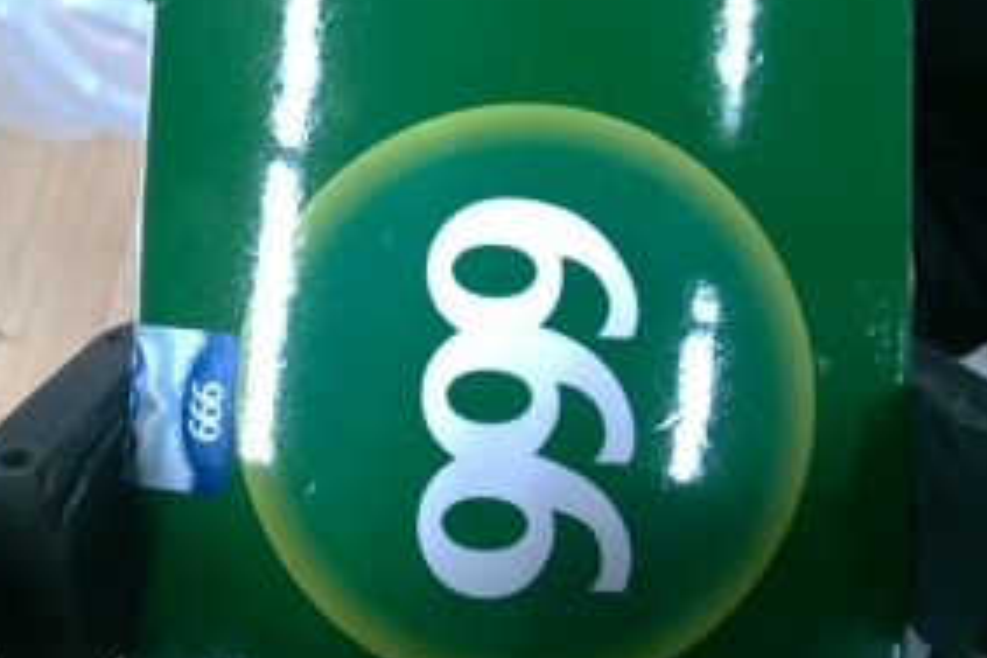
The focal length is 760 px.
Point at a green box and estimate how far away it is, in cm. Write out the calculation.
Location: (519, 467)
Edges: (137, 333), (900, 339)
Span in the image = sqrt((900 - 137)^2 + (339 - 333)^2) = 763 px
Real span ≈ 7.5 cm
Depth = focal length * real span / span in the image = 760 * 7.5 / 763 = 7.5 cm
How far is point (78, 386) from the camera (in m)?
0.076
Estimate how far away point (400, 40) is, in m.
0.073
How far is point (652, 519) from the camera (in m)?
0.073
